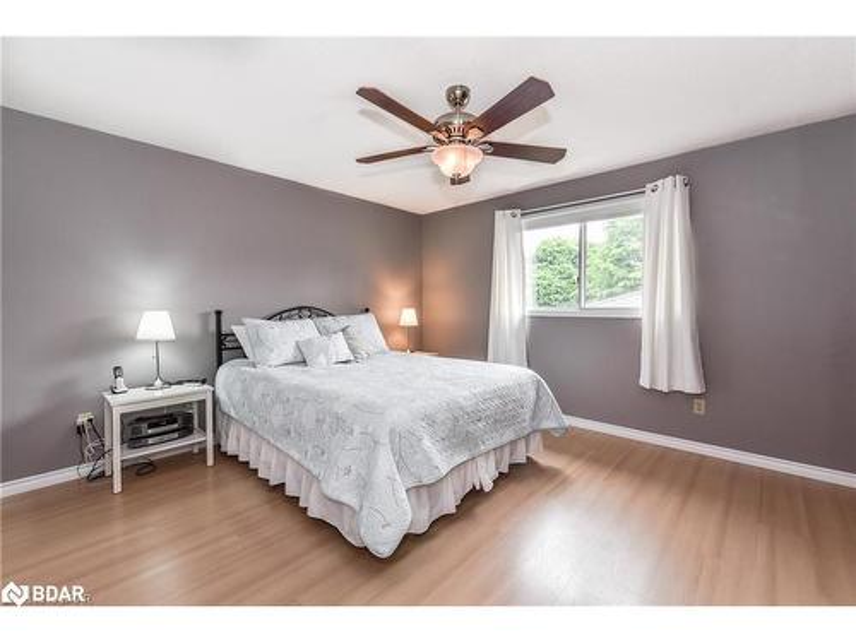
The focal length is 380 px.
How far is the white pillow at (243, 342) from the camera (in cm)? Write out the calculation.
Endpoints: (238, 324), (249, 360)
True size ≈ 31.5 cm
Apparent size = √((249 − 238)² + (360 − 324)²) = 38 px
Distance from the camera = focal length × true size / apparent size = 380 × 31.5 / 38 = 315.0 cm
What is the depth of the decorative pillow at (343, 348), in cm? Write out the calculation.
Endpoints: (337, 332), (347, 362)
True size ≈ 27.2 cm
Apparent size = √((347 − 337)² + (362 − 332)²) = 32 px
Distance from the camera = focal length × true size / apparent size = 380 × 27.2 / 32 = 323.0 cm
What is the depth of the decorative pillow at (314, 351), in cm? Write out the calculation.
Endpoints: (300, 351), (333, 351)
True size ≈ 27.0 cm
Apparent size = 333 − 300 = 33 px
Distance from the camera = focal length × true size / apparent size = 380 × 27.0 / 33 = 310.9 cm
